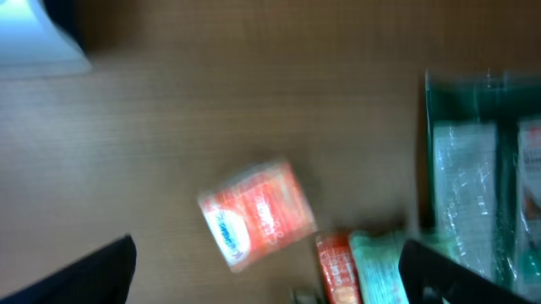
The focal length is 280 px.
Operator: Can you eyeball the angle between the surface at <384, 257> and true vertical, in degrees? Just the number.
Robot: 63
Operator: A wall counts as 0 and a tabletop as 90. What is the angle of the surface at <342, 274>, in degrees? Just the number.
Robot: 70
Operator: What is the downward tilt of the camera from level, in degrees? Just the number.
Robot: 82
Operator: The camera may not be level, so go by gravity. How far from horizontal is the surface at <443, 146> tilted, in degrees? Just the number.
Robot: 10
